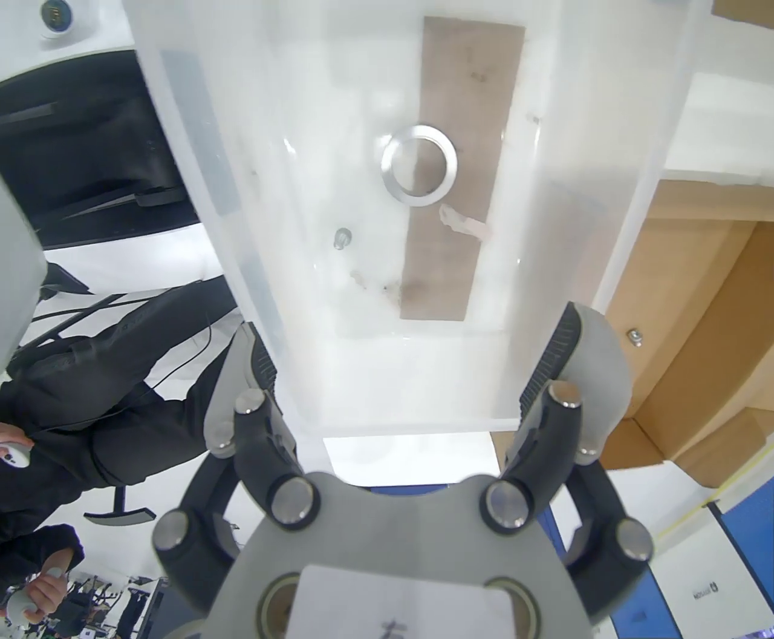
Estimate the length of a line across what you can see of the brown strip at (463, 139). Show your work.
True size ≈ 21.4 cm
Opposite edges: (448, 320), (474, 21)
Size in the image = √((474 − 448)² + (320 − 21)²) = 300 px
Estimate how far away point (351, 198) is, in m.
0.210
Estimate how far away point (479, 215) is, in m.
0.225
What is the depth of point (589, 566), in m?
0.061
